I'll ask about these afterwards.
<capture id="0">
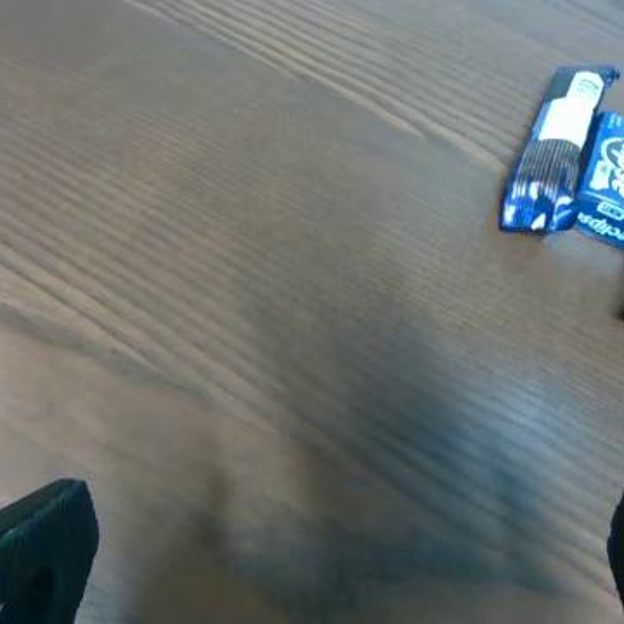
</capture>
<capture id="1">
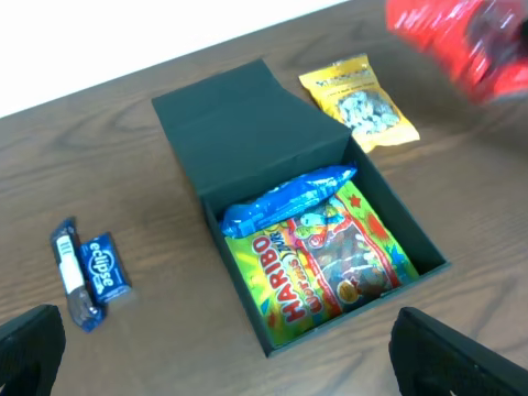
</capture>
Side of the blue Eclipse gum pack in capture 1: left.
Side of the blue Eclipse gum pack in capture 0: right.
